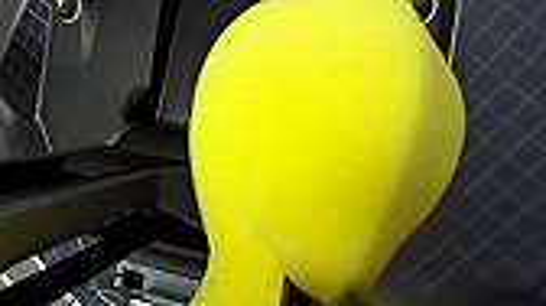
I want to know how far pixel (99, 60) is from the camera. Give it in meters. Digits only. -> 0.479
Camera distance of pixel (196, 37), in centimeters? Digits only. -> 47.7
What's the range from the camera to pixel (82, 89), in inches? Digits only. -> 19.2
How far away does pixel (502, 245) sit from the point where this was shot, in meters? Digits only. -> 0.612
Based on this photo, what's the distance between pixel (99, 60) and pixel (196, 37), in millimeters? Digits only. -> 171
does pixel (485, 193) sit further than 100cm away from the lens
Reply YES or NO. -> NO
